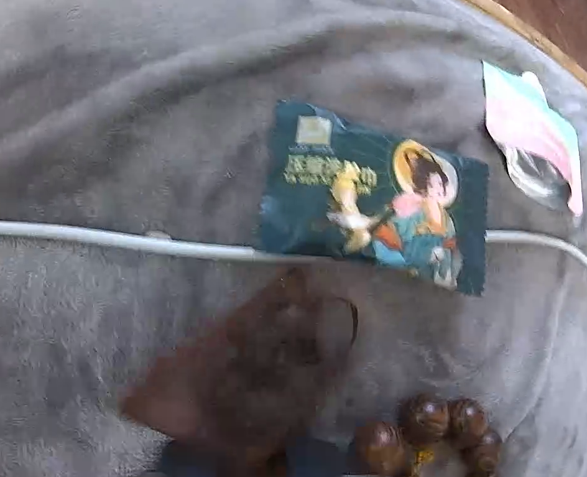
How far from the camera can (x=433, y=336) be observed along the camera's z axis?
12.3 centimetres

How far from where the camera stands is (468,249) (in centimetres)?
12.0

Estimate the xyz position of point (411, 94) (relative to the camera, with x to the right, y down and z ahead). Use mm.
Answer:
(45, -55, 134)

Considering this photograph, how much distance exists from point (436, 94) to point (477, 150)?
0.027 meters

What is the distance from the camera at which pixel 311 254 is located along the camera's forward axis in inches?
4.34

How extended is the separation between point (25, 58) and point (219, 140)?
2.91 inches

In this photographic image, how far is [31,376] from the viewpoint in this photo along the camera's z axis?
0.273 ft

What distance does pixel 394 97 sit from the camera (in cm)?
13.1

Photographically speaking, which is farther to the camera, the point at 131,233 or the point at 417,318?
the point at 417,318

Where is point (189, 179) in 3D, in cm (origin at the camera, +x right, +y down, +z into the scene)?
(-2.9, -1.7, 10.5)

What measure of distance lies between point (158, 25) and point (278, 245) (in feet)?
0.279

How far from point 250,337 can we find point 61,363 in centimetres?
5.4

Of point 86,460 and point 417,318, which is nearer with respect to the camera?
point 86,460

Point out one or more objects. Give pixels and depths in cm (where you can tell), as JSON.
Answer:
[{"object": "dark wooden bead bracelet", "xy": [439, 449]}, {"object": "teal picture packet", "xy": [371, 201], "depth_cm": 11.4}, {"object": "pink sachet", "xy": [533, 138], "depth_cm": 14.9}, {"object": "grey blanket", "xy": [60, 76], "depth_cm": 9.7}, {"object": "brown cloth pouch", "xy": [247, 387], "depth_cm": 9.6}]

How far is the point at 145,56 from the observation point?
107 mm

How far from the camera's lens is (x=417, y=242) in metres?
0.116

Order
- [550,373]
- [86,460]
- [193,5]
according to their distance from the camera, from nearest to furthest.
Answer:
1. [86,460]
2. [193,5]
3. [550,373]

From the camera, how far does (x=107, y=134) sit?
0.099 metres
